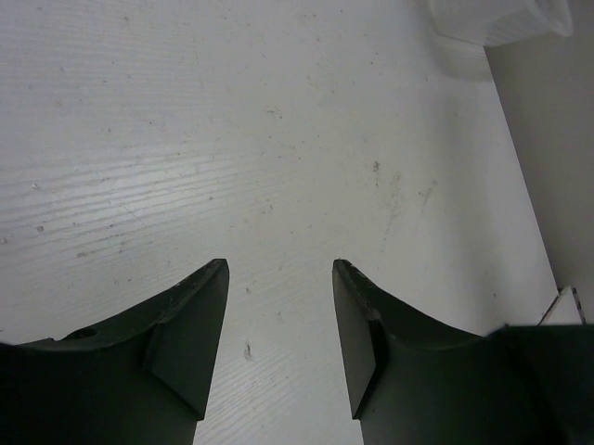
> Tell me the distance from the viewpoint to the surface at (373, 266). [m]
0.300 metres
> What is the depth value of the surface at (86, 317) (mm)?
165 millimetres
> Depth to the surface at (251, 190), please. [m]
0.236 metres
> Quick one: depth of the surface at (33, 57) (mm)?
170 millimetres
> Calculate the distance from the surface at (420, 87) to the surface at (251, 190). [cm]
27.9 centimetres
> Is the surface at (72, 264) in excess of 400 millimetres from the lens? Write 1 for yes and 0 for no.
0
